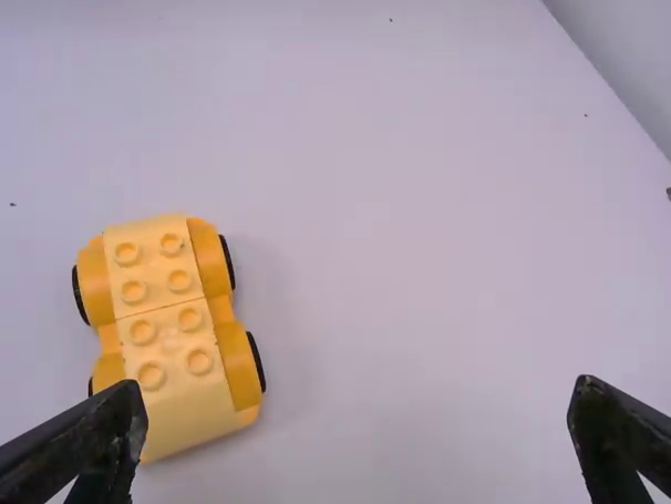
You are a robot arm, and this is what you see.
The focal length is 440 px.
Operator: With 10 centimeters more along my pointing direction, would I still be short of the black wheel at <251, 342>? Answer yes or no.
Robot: No.
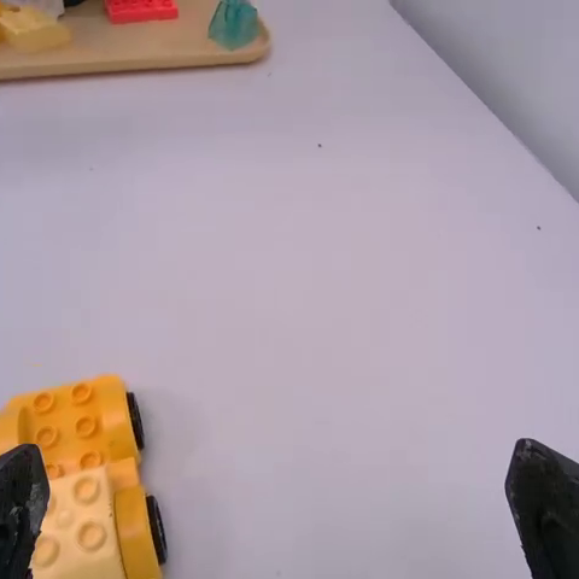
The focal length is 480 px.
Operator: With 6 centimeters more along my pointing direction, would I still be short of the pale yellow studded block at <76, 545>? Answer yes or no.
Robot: No.
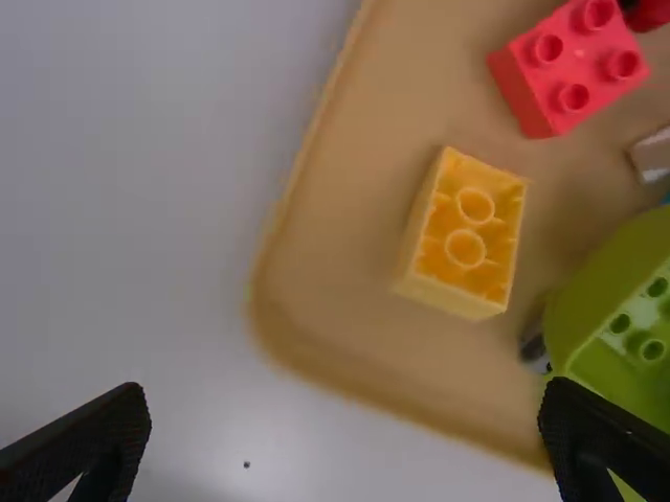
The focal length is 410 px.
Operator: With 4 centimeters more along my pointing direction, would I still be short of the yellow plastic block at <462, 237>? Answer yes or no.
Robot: Yes.
